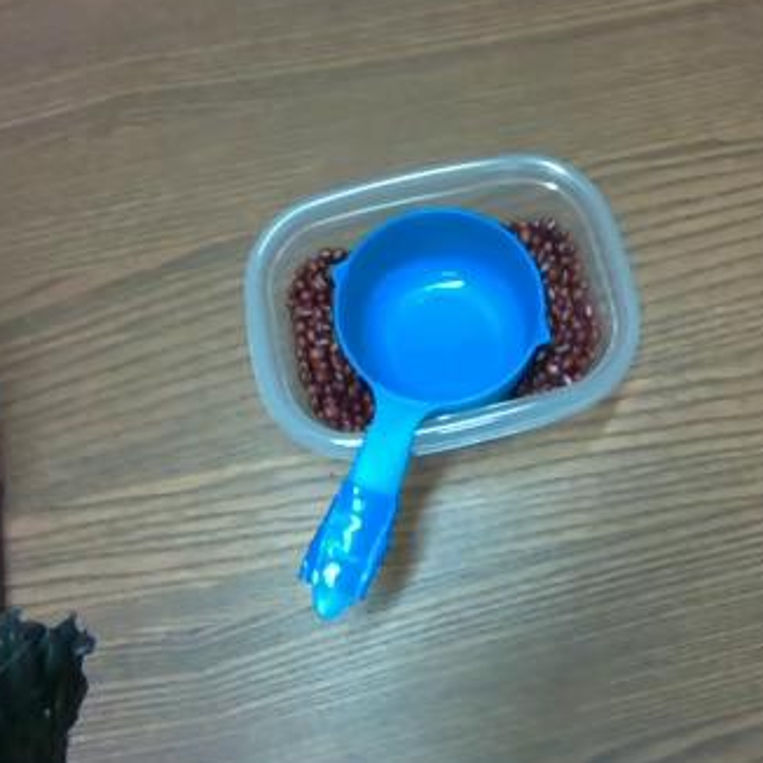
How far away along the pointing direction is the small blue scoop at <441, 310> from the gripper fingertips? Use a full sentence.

Counting only the direction the gripper points, the small blue scoop at <441, 310> is ahead of the jaw tips by 27.3 centimeters.

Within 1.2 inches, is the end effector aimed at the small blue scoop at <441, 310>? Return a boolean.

false

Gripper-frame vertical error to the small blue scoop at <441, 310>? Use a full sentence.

In gripper coordinates, the vertical correction needed to align with the small blue scoop at <441, 310> is 4.6 centimeters down.

